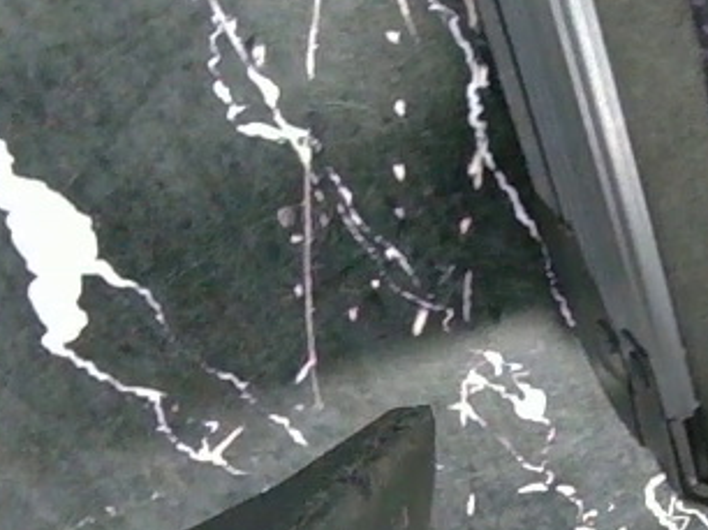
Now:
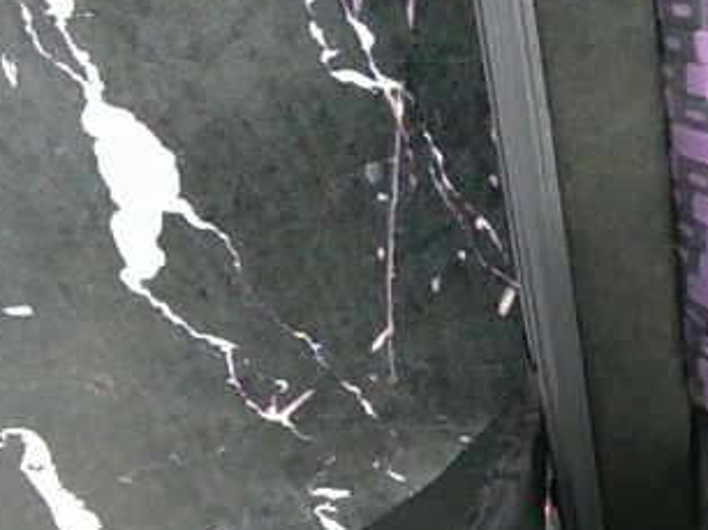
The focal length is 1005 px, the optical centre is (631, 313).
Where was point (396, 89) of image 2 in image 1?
[302, 136]
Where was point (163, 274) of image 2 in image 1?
[85, 334]
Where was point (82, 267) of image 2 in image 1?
[1, 337]
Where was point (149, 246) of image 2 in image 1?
[69, 309]
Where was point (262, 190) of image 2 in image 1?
[180, 244]
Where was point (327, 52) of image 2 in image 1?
[233, 108]
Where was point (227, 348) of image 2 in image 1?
[155, 397]
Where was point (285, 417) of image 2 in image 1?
[217, 456]
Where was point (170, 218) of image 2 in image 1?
[89, 280]
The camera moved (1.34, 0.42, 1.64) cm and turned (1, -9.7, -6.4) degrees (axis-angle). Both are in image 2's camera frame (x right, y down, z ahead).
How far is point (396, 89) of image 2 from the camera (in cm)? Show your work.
In image 1: (302, 136)
Lens distortion: small
Without the rotation = (302, 136) rotated by (-1, 9.7, 6.4) degrees = (502, 136)
Disparity in x = 502 - 396 = 106 px
Pixels from centre = 502 - 631 = -129 px
Depth = (focal length × move right - pixels from centre × move ahead) / disparity = (1005 × 1.34 - (-129) × 1.64) / 106 = (1346.7 - (-211.56)) / 106 = 1558.26 / 106 = 14.7 cm
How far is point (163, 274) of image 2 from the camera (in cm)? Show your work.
In image 1: (85, 334)
Lens distortion: small
Without the rotation = (85, 334) rotated by (-1, 9.7, 6.4) degrees = (288, 302)
Disparity in x = 288 - 163 = 125 px
Pixels from centre = 288 - 631 = -343 px
Depth = (focal length × move right - pixels from centre × move ahead) / disparity = (1005 × 1.34 - (-343) × 1.64) / 125 = (1346.7 - (-562.52)) / 125 = 1909.22 / 125 = 15.3 cm
